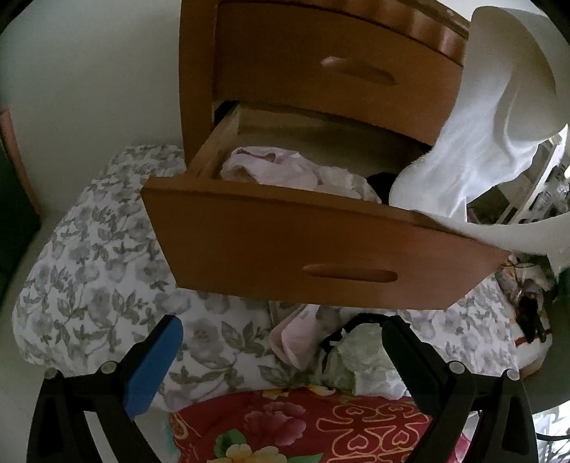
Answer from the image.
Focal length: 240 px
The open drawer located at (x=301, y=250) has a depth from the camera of 19.8 cm.
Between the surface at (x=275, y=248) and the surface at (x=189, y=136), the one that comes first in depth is the surface at (x=275, y=248).
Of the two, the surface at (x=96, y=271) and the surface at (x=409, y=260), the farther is the surface at (x=96, y=271).
